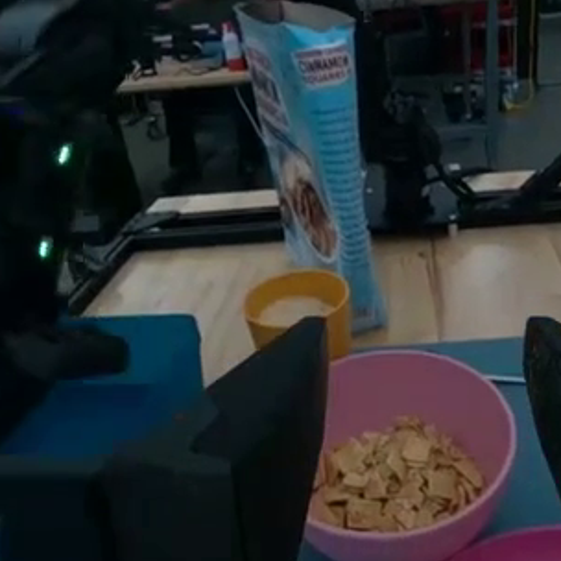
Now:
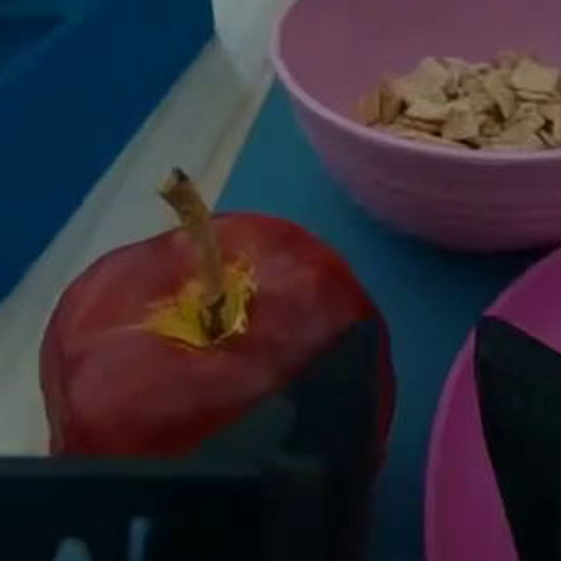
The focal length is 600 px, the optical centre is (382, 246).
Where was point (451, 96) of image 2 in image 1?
[368, 466]
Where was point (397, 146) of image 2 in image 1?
[341, 535]
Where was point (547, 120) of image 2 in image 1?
[425, 480]
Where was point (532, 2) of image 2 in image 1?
[414, 389]
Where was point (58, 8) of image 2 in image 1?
[86, 380]
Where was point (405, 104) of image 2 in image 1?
[341, 474]
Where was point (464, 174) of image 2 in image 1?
[373, 546]
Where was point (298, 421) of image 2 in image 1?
on the gripper
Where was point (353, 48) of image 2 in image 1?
hidden
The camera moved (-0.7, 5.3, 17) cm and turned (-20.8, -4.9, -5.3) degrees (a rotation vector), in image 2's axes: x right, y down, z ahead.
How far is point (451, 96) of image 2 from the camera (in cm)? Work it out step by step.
Match in image 1: (368, 466)
Lens distortion: small
Corrected for the turn = (368, 466) rotated by (20.8, 4.9, 5.3) degrees = (410, 240)
Parallax in y = 240 - 96 = 144 px
Pixels from centre = 240 - 246 = -6 px
Depth = (focal length * move down - pixels from centre * move ahead) / parallax = (600 * 5.3 - (-6) * 17) / 144 = (3180 - (-102)) / 144 = 3282 / 144 = 22.8 cm
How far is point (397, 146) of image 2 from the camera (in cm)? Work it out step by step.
Match in image 1: (341, 535)
Lens distortion: small
Corrected for the turn = (341, 535) rotated by (20.8, 4.9, 5.3) degrees = (380, 295)
Parallax in y = 295 - 146 = 149 px
Pixels from centre = 295 - 246 = 49 px
Depth = (focal length * move down - pixels from centre * move ahead) / parallax = (600 * 5.3 - 49 * 17) / 149 = (3180 - 833) / 149 = 2347 / 149 = 15.8 cm
